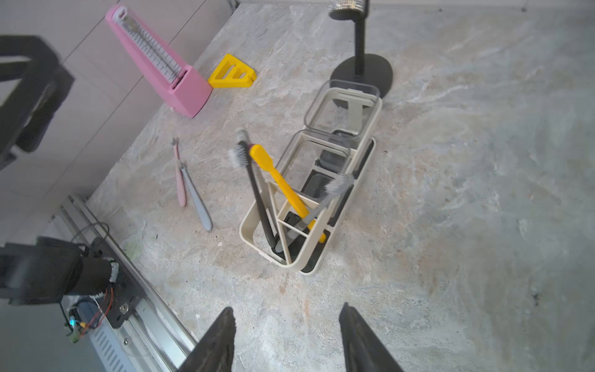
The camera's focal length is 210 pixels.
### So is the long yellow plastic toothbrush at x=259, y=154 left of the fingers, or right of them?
Pretty sure it's left.

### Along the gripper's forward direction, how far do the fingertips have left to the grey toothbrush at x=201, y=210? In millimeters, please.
294 millimeters more.

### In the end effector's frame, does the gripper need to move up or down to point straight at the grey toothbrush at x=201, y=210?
In the end effector's frame, the vertical direction toward the grey toothbrush at x=201, y=210 is down.

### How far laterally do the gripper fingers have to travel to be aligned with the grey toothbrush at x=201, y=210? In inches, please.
Approximately 6.9 inches to the left.

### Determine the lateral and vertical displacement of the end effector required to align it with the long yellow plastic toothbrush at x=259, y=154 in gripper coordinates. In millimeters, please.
The gripper should go 27 millimeters to the left and 37 millimeters up.

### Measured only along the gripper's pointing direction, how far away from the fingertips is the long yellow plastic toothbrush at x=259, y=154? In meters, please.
I'd say 0.117 meters.

